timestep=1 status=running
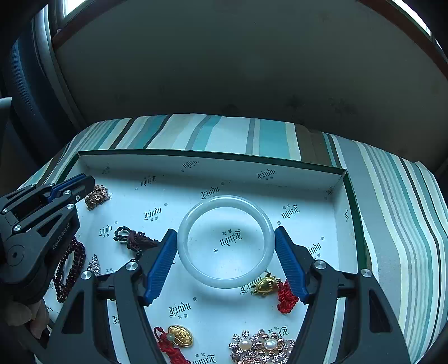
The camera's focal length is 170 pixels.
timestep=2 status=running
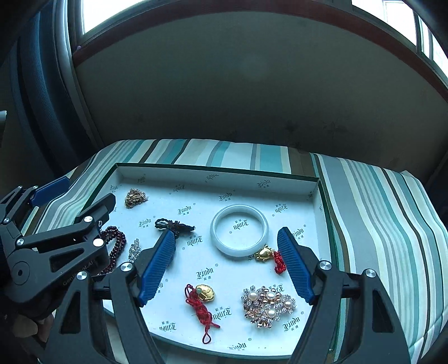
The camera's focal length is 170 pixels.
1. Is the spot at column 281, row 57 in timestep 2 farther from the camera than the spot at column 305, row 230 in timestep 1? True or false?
true
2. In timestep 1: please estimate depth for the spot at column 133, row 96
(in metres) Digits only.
0.487
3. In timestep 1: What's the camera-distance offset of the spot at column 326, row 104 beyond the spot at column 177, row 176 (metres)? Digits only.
0.241
